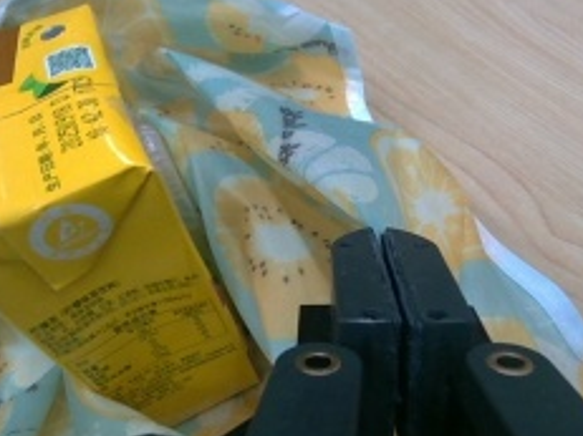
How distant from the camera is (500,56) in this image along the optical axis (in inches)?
10.83

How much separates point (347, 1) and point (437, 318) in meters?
0.283

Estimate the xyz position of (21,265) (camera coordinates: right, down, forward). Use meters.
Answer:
(-0.050, 0.009, 0.105)

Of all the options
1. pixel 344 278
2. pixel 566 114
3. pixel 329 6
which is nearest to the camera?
pixel 344 278

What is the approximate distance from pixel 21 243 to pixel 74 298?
0.021 metres

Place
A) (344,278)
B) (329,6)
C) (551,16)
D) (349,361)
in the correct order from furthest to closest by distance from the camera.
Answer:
1. (329,6)
2. (551,16)
3. (344,278)
4. (349,361)

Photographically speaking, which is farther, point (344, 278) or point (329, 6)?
point (329, 6)

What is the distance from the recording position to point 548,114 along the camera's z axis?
0.801 ft

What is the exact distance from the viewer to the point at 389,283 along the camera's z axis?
0.092m

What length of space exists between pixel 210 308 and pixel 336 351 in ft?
0.236

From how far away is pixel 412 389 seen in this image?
78 millimetres

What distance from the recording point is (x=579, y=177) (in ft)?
0.718

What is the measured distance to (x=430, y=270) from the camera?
9.3cm

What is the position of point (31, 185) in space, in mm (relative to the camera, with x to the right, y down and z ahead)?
(-45, -6, 100)

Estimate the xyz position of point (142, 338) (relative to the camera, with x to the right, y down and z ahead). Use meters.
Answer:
(-0.037, 0.030, 0.139)

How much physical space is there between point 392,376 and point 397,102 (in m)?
0.205

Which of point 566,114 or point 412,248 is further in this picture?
point 566,114

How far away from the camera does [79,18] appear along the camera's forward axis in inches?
5.25

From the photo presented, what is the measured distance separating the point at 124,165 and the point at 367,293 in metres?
0.048

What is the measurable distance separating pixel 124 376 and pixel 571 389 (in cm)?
11.1

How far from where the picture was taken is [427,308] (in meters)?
0.081

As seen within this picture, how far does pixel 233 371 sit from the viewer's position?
6.58 inches
